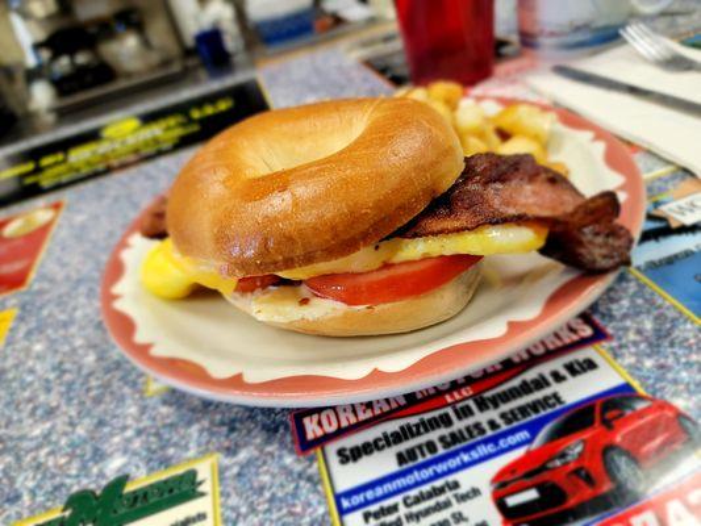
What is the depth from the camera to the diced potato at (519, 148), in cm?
24.3
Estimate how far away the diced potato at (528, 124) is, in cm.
25.3
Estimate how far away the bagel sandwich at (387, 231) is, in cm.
17.5
